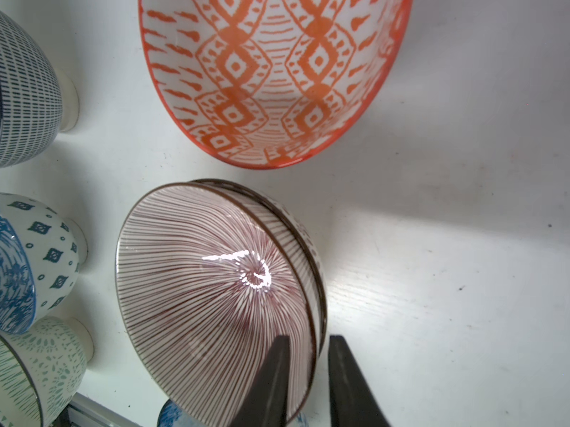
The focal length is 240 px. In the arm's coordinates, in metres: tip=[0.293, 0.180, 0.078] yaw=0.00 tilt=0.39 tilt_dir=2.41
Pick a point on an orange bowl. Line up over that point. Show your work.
Orange bowl: at (270, 73)
Spot straight below the gripper: (336, 270)
Offset right in the image: about -0.041 m
Offset up in the image: about 0.115 m
Image right, in the arm's axes = (cos(yaw), sin(yaw)) = (cos(0.00), sin(0.00)) = (1.000, 0.000)
Image up, in the arm's axes = (-sin(yaw), cos(yaw)) = (0.000, 1.000)
Move = offset right * image right + offset up * image up = -0.041 * (1.000, 0.000) + 0.115 * (0.000, 1.000) = (-0.041, 0.115) m
New position = tip + move = (0.293, 0.180) + (-0.041, 0.115) = (0.252, 0.295) m
Length of the move = sqrt((-0.041)^2 + 0.115^2) = 0.122 m
Lined up before moving (within 0.02 m)? 0.122 >= 0.02, so no
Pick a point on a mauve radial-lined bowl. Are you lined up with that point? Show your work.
Mauve radial-lined bowl: at (220, 280)
Spot straight below the gripper: (336, 270)
Offset right in the image: about -0.068 m
Offset up in the image: about -0.001 m
Image right, in the arm's axes = (cos(yaw), sin(yaw)) = (cos(0.00), sin(0.00)) = (1.000, 0.000)
Image up, in the arm's axes = (-sin(yaw), cos(yaw)) = (0.000, 1.000)
Move = offset right * image right + offset up * image up = -0.068 * (1.000, 0.000) + (-0.001) * (0.000, 1.000) = (-0.068, -0.001) m
New position = tip + move = (0.293, 0.180) + (-0.068, -0.001) = (0.225, 0.179) m
Length of the move = sqrt((-0.068)^2 + (-0.001)^2) = 0.068 m
Lined up (within 0.02 m)? 0.068 >= 0.02, so no
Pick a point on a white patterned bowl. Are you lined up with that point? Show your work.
White patterned bowl: at (22, 248)
Spot straight below the gripper: (336, 270)
Offset right in the image: about -0.221 m
Offset up in the image: about 0.009 m
Image right, in the arm's axes = (cos(yaw), sin(yaw)) = (cos(0.00), sin(0.00)) = (1.000, 0.000)
Image up, in the arm's axes = (-sin(yaw), cos(yaw)) = (0.000, 1.000)
Move = offset right * image right + offset up * image up = -0.221 * (1.000, 0.000) + 0.009 * (0.000, 1.000) = (-0.221, 0.009) m
New position = tip + move = (0.293, 0.180) + (-0.221, 0.009) = (0.072, 0.189) m
Length of the move = sqrt((-0.221)^2 + 0.009^2) = 0.221 m
Lined up (within 0.02 m)? 0.221 >= 0.02, so no
